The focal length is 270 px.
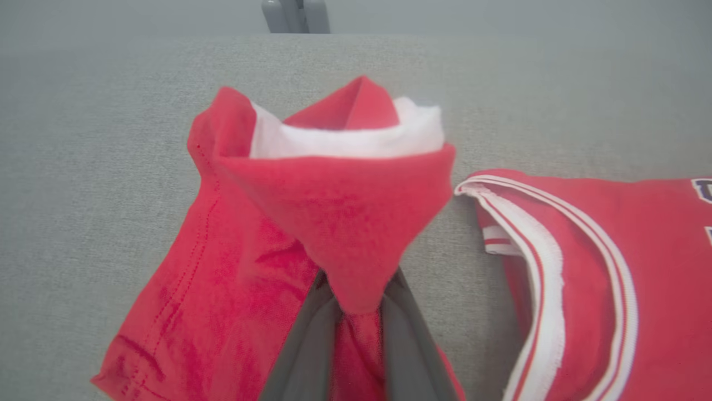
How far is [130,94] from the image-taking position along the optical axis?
237mm

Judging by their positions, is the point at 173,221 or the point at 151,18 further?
the point at 151,18

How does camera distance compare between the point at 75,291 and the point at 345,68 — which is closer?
the point at 75,291

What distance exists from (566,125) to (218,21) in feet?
1.908

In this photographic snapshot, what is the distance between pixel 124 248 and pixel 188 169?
2.58 inches

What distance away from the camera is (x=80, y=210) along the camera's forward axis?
18.9 centimetres

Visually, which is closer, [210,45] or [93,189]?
[93,189]

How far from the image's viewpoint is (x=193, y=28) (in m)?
0.514

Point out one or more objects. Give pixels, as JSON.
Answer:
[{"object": "jersey", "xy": [640, 278]}]

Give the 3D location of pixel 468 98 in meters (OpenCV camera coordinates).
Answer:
(0.091, -0.078, 0.213)

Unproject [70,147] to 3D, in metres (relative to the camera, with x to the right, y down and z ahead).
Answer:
(-0.233, -0.041, 0.215)

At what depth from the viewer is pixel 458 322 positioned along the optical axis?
0.493 ft

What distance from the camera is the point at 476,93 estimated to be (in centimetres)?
21.5

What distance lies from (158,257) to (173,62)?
7.54 inches

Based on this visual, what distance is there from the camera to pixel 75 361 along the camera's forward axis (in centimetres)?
15.1

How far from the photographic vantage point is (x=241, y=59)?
249 mm

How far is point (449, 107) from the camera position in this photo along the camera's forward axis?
0.210m

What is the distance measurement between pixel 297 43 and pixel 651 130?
29.6cm
